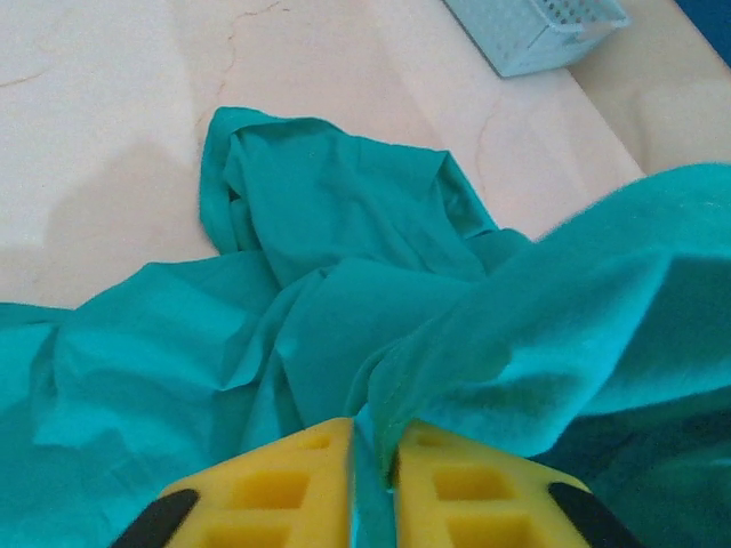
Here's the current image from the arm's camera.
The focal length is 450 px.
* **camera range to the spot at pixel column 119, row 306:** 23.2 cm
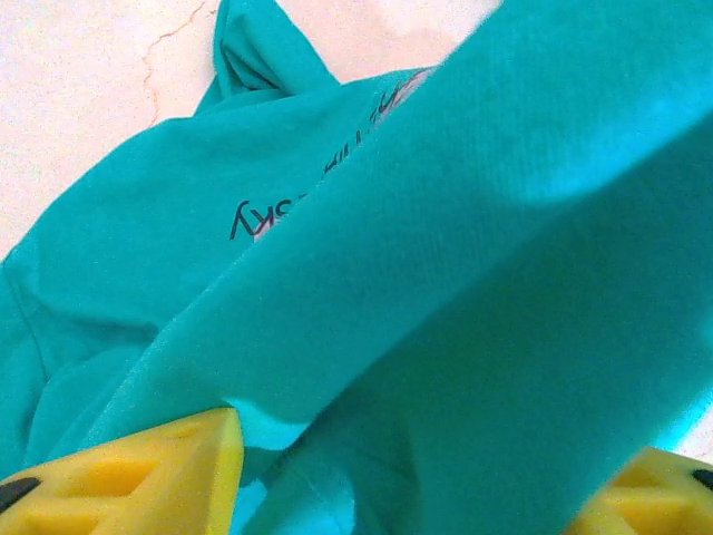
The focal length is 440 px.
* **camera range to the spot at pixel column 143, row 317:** 19.5 cm
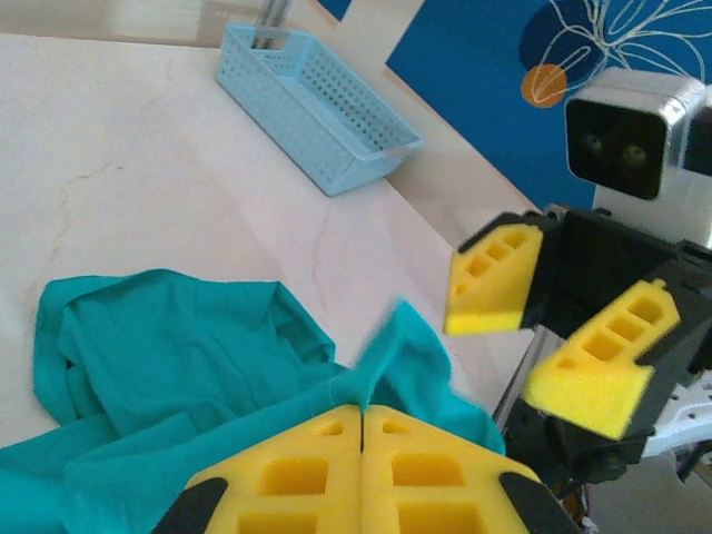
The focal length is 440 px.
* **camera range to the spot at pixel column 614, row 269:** 19.7 cm
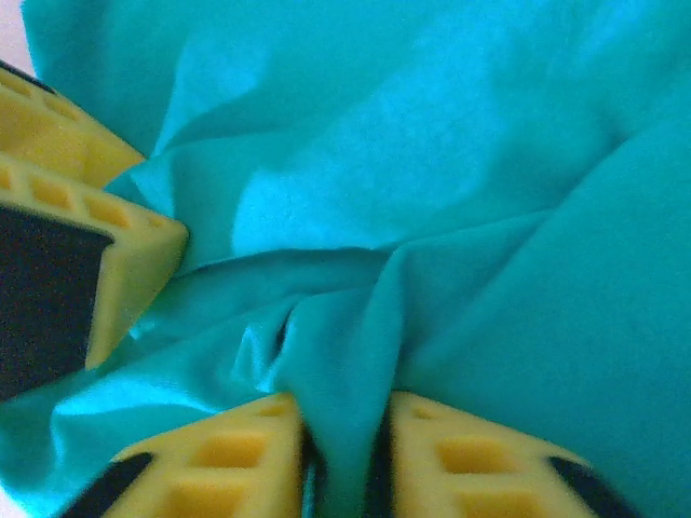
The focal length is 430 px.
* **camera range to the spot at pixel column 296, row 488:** 6.4 cm
